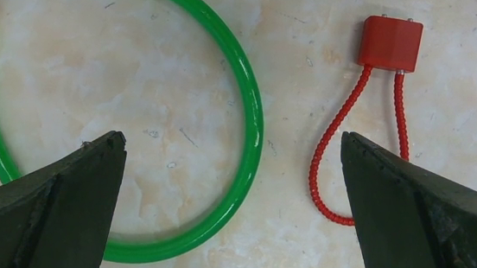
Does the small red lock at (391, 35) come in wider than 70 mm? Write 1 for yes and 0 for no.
0
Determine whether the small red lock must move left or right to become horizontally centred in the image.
Left
